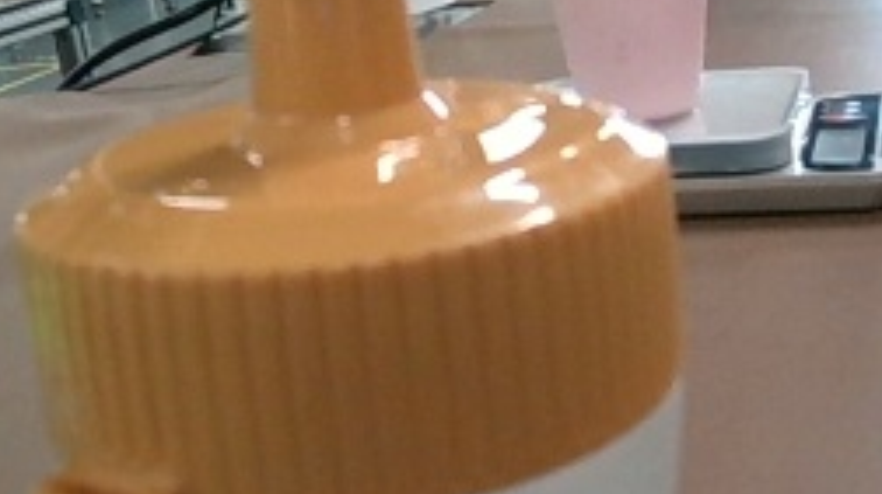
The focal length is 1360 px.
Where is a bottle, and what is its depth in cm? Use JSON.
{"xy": [355, 313], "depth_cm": 9.3}
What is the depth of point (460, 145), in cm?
10.5
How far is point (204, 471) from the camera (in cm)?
9.7
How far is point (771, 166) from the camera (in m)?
0.58
